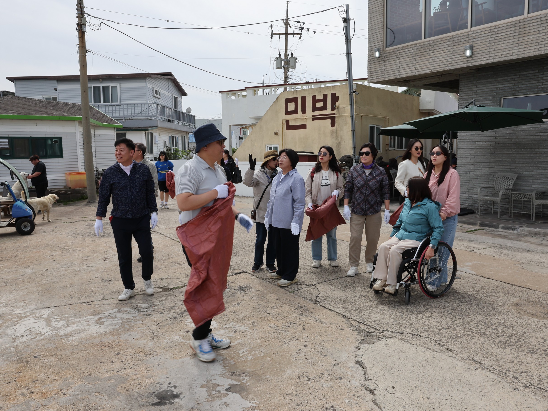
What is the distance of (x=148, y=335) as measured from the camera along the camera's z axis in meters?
4.07

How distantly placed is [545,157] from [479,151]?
1.67 metres

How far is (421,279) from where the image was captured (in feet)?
15.3

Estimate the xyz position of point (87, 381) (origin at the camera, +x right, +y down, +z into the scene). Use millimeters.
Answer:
(-1365, 1287, 3231)

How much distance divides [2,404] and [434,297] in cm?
411

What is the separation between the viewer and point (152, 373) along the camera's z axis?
3.34 meters

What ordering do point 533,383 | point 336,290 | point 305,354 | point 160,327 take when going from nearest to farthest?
point 533,383 < point 305,354 < point 160,327 < point 336,290

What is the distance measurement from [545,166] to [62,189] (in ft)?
54.2

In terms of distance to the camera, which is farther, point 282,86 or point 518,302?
point 282,86

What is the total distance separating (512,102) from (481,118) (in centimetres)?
226

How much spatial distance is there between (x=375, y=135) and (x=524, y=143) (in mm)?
7044

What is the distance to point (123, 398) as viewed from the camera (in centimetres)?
298

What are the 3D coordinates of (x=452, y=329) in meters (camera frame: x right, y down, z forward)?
(1.66, 1.15, 4.05)

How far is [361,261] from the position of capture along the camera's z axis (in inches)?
270

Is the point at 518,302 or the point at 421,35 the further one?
the point at 421,35

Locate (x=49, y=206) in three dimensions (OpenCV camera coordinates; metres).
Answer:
(-5.63, 0.02, 11.16)

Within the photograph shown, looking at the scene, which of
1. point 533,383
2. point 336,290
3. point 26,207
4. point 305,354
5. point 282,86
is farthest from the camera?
point 282,86

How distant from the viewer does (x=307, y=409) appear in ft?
9.28

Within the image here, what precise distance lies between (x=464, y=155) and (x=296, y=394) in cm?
1054

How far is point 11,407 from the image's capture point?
2894 millimetres

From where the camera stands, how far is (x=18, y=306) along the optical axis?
4925 mm

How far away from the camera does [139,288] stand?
18.3 ft

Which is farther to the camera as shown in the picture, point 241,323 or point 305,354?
point 241,323
